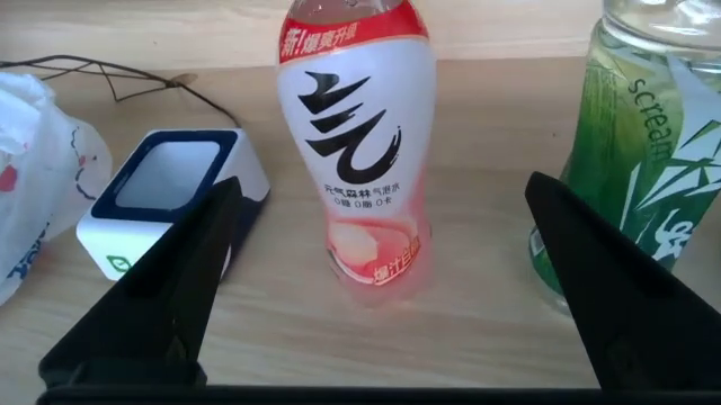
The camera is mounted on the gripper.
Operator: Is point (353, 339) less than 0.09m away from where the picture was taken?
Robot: no
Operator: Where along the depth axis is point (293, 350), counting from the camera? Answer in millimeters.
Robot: 219mm or so.
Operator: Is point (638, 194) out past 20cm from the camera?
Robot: no
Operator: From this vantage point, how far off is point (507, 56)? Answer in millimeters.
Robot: About 445mm.
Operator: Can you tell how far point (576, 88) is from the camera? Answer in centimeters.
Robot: I'd estimate 37.9cm.
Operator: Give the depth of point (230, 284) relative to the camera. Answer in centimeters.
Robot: It's roughly 25.8cm from the lens.
